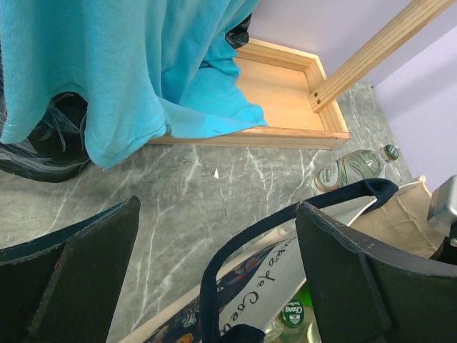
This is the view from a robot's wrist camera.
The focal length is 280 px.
- Compared with the jaws, is the beverage bottle at (360, 164) on the left or the right? Return JSON.
- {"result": "right"}
- The gripper tips — how far from the dark strap, in cm? Return JSON.
- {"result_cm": 16.6}
- Given the gripper's current pointing direction, how far ahead of the fingertips is the beverage bottle at (360, 164), in cm? Return JSON.
- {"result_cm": 23.9}
